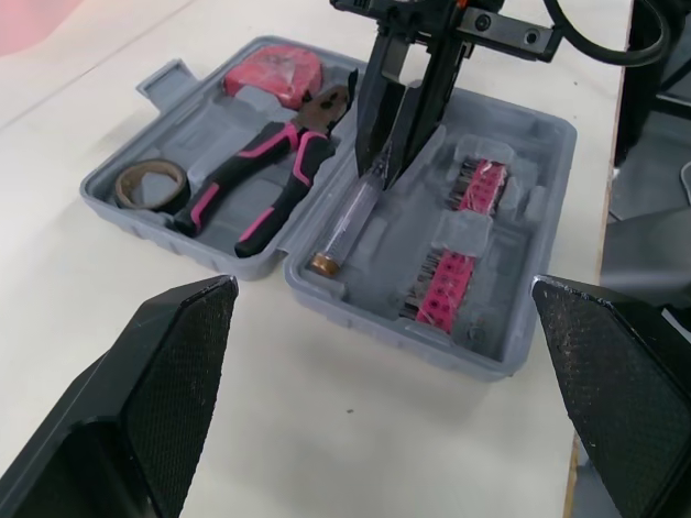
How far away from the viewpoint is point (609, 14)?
1.407 ft

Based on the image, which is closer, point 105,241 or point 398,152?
point 398,152

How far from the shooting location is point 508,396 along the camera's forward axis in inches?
7.75

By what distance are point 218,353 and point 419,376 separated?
130mm

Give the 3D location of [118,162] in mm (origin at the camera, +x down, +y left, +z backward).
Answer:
(-57, 133, -252)

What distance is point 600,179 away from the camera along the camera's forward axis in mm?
287

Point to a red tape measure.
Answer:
(281, 74)

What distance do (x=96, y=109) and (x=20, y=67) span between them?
0.301 ft

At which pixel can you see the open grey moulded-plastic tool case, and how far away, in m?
(548, 138), 0.290 m

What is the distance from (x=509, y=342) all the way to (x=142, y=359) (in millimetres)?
172

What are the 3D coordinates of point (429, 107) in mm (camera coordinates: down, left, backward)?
(-72, -40, -202)

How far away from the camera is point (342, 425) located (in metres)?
0.186

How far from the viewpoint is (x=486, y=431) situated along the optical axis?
0.615ft

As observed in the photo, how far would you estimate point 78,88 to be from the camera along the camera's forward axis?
0.317m

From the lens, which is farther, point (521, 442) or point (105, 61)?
point (105, 61)

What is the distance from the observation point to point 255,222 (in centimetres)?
23.0

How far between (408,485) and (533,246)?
0.455 ft

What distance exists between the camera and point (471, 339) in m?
0.206

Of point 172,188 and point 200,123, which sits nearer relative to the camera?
point 172,188

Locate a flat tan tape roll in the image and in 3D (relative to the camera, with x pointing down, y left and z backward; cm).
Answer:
(152, 184), at (-4.4, 11.3, -25.3)
